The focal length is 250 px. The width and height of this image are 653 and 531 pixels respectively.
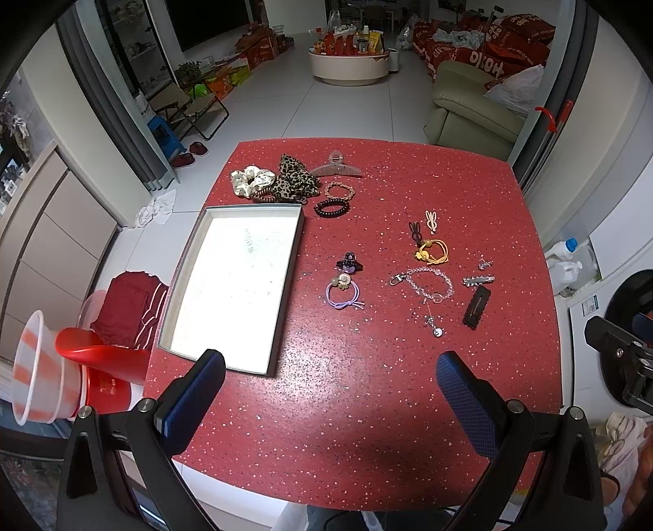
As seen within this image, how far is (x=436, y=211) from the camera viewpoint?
17.85 inches

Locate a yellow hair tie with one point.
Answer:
(433, 250)

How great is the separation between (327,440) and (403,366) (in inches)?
5.98

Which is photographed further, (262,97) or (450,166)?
(262,97)

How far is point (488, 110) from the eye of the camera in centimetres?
78.1

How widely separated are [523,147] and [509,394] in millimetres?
1060

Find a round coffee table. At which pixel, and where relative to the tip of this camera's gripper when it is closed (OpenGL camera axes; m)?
[347,65], offset (0.159, 1.903, -1.488)

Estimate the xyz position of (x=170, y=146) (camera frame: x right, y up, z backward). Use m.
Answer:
(-1.215, 1.016, -1.443)

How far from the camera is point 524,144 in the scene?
738 millimetres

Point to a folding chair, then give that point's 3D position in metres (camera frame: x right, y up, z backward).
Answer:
(188, 110), at (-1.134, 1.351, -1.452)

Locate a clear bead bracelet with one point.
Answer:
[429, 284]

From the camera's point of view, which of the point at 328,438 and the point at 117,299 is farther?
the point at 117,299

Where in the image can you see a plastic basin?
[61, 376]

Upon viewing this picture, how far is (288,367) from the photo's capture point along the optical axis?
0.349 m

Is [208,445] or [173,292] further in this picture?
[173,292]

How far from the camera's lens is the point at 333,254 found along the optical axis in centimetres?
42.4

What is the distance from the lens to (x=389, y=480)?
0.265 meters

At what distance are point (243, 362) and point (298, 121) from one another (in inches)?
70.32

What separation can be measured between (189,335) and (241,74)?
10.525 feet

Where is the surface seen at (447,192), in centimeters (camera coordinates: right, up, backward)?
(25.3, 18.4, -47.4)

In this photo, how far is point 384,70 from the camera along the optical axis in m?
1.759

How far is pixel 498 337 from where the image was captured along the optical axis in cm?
33.9

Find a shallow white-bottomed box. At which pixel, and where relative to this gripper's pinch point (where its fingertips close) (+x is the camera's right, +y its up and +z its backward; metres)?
(196, 286), offset (-0.243, 0.021, -0.286)
